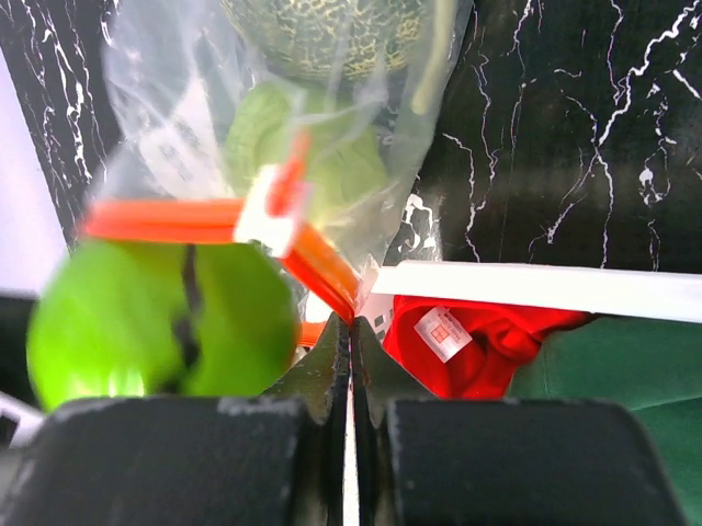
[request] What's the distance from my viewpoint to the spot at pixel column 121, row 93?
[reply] approximately 40.8 cm
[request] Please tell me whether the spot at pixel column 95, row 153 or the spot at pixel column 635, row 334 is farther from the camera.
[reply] the spot at pixel column 95, row 153
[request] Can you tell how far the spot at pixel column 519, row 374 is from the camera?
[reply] approximately 20.2 cm
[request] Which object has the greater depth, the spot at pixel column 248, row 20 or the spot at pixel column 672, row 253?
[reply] the spot at pixel column 248, row 20
